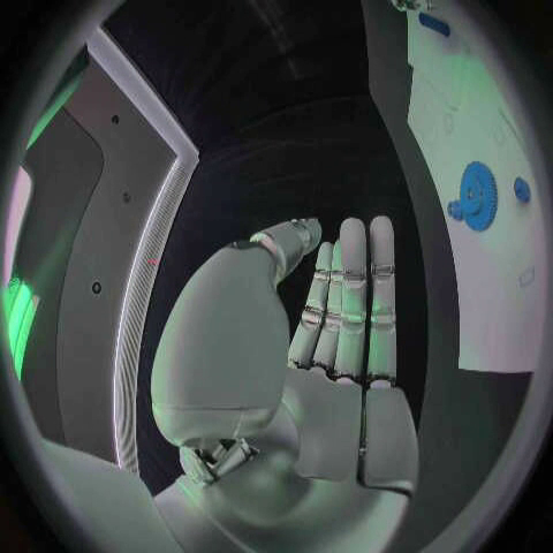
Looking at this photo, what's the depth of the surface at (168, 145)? The camera is 1090 mm from the surface at (168, 145).
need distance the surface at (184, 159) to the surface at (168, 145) 227 mm
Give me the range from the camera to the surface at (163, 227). 1184 mm from the camera.
